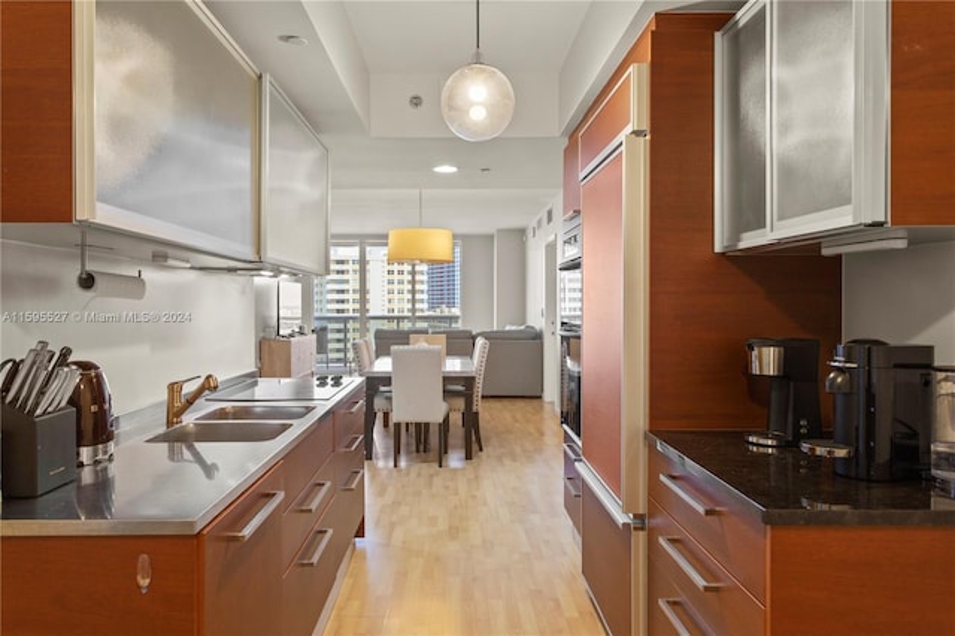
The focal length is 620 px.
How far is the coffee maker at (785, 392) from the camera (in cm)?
183.3
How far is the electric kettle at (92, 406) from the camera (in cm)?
158.4
